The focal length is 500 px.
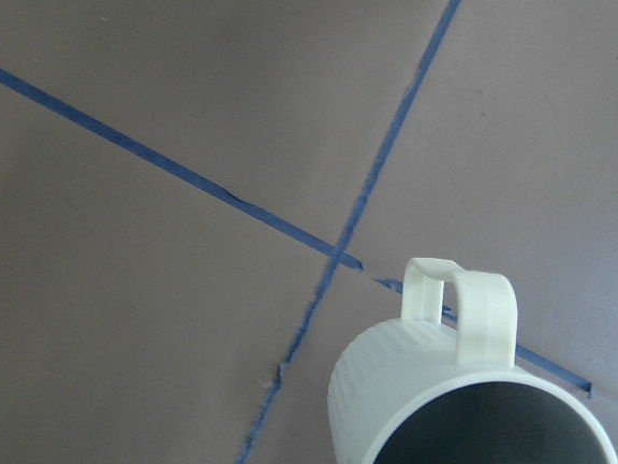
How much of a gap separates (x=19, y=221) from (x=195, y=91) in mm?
169

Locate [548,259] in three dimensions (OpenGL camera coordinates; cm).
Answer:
(24.1, -2.7, -49.6)

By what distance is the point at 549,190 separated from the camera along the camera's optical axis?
49.7 centimetres

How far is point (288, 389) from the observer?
431 millimetres

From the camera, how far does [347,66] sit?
0.445 m

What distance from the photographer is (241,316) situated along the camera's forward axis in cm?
42.2

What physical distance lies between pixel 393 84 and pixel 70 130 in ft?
0.905

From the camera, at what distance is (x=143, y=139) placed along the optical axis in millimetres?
404

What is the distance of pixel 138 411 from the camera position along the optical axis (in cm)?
40.2

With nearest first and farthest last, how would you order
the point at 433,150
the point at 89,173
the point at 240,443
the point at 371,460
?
1. the point at 371,460
2. the point at 89,173
3. the point at 240,443
4. the point at 433,150

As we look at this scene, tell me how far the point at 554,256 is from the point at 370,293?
199mm

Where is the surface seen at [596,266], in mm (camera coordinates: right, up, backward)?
(297, -36, -510)

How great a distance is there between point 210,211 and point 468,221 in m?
0.241

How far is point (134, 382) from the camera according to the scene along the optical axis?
402 mm

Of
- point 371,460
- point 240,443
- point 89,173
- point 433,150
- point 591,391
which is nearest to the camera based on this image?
point 371,460

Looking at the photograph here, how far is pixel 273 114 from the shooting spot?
1.409 feet

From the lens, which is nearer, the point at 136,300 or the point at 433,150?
the point at 136,300

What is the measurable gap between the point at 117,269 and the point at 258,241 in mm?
114

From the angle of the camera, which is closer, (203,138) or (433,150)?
(203,138)

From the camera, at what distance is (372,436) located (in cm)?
16.1

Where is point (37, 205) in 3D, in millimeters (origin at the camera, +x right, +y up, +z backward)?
(-208, 20, -385)

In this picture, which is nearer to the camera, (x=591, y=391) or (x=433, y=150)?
(x=433, y=150)

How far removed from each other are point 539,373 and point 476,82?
29.4 centimetres
